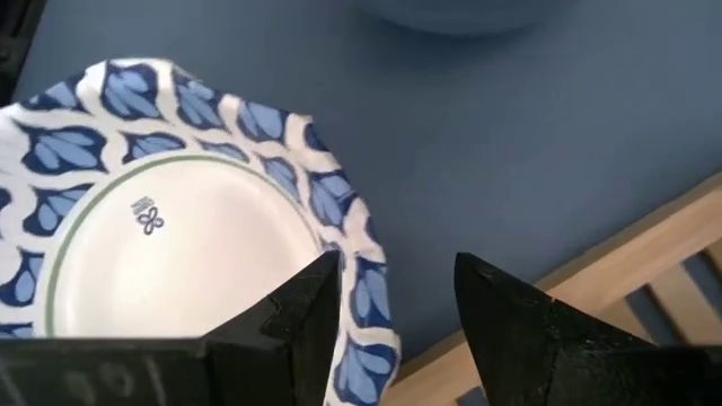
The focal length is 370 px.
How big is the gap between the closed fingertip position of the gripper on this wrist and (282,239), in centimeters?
6.2

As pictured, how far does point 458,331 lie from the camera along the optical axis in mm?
155

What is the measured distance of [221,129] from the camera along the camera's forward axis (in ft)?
0.429

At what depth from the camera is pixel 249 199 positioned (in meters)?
0.153

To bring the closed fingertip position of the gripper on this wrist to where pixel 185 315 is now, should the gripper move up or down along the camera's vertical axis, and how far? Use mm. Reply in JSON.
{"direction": "down", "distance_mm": 28}

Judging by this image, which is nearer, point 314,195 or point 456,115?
point 314,195

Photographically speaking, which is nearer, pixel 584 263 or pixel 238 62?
pixel 584 263

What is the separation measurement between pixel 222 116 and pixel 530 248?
13.4cm

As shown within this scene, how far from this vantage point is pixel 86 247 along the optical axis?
15.1 centimetres

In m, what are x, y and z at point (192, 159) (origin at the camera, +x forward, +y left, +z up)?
(0.150, 0.070, 0.019)

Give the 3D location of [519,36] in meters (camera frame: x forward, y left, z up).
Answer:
(0.167, -0.073, 0.077)

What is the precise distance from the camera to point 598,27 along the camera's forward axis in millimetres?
165

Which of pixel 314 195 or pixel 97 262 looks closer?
pixel 314 195

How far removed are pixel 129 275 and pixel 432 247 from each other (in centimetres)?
13.0

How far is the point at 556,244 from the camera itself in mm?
157

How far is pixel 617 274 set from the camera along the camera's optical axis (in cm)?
13.7

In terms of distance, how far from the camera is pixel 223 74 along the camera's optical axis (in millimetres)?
173

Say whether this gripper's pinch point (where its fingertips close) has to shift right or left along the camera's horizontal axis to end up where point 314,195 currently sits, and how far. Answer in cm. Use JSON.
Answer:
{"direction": "left", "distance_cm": 2.7}

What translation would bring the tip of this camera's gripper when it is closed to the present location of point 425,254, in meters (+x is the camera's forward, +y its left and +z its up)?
(0.050, -0.017, -0.003)

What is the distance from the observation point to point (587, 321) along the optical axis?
0.208 ft

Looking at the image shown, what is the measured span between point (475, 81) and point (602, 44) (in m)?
0.060

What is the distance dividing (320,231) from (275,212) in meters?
0.026

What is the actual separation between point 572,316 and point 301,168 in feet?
0.286

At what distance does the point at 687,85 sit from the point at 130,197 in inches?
9.70

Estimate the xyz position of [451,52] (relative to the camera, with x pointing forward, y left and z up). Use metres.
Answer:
(0.167, -0.042, 0.070)
